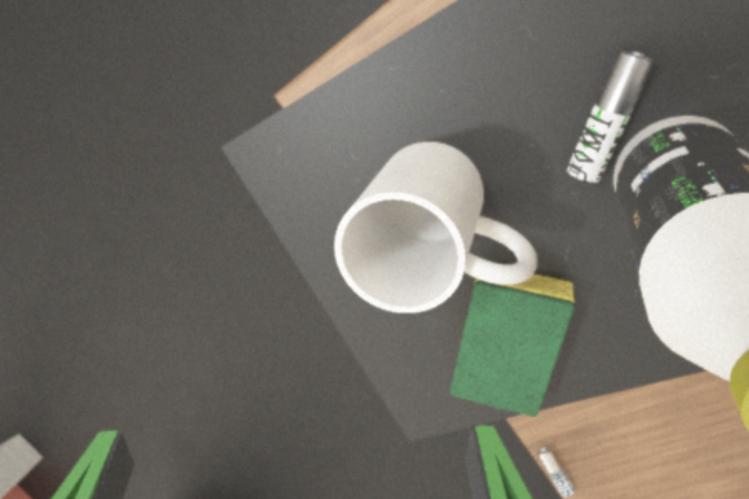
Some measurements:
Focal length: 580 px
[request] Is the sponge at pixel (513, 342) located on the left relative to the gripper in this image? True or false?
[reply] false
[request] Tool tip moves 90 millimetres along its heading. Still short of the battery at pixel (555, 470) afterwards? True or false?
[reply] true
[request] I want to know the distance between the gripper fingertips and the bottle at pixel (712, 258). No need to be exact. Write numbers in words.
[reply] one hundred forty-eight millimetres
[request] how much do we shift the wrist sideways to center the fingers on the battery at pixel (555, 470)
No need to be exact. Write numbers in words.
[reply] one hundred sixty-two millimetres right
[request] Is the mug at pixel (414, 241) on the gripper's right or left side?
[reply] right
